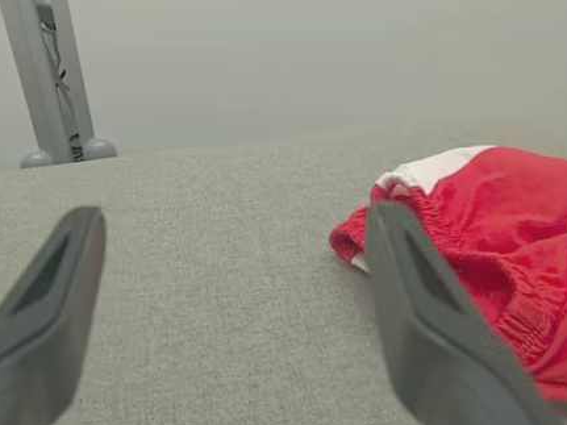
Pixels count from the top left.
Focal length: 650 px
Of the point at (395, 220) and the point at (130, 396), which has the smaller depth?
the point at (395, 220)
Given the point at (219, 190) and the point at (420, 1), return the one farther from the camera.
Farther: the point at (420, 1)
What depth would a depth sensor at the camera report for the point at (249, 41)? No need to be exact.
That's 73 centimetres.
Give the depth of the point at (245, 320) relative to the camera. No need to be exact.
Estimated at 30 centimetres.
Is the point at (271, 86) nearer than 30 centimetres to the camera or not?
No.
